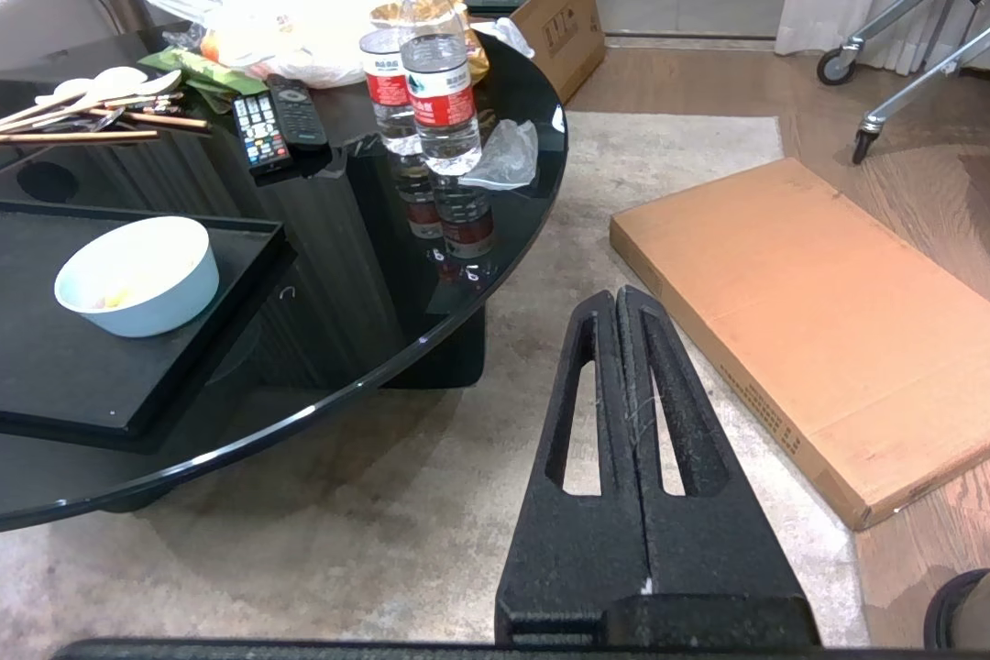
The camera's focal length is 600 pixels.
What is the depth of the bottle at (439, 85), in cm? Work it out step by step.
Actual span ≈ 6.3 cm
Endpoints: (408, 90), (470, 82)
Span in pixels = sqrt((470 - 408)^2 + (90 - 82)^2) = 63 px
Distance = focal length * actual span / span in pixels = 600 * 6.3 / 63 = 60.0 cm
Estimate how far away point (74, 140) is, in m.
0.76
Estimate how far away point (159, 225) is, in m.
0.54
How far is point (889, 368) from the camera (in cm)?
91.8
